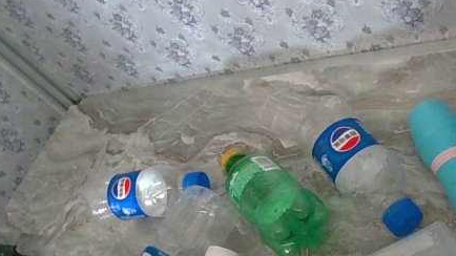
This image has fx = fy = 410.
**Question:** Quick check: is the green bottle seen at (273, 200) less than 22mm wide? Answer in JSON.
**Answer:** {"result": false}

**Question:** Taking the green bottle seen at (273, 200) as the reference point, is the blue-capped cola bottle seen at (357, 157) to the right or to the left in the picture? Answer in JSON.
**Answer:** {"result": "right"}

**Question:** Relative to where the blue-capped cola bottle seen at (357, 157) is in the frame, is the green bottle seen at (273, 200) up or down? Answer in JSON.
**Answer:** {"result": "down"}

